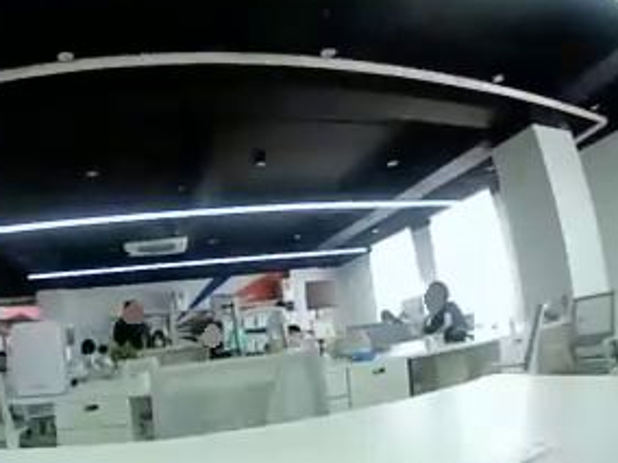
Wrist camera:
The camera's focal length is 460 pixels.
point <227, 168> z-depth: 448 cm
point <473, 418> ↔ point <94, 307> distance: 481 cm
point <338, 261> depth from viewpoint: 580 cm
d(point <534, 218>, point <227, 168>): 324 cm
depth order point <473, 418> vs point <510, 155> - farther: Point <510, 155>
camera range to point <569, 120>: 458 cm
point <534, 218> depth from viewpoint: 447 cm
